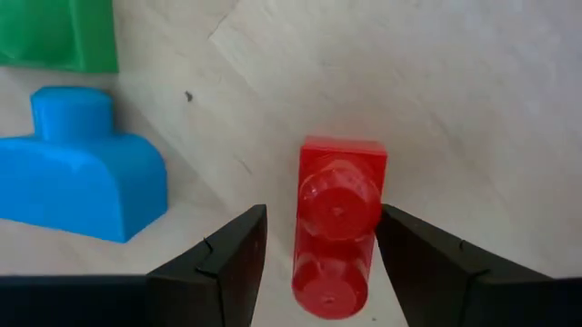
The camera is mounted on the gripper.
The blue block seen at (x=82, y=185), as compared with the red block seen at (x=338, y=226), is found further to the left in the image.
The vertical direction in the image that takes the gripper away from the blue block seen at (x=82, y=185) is down.
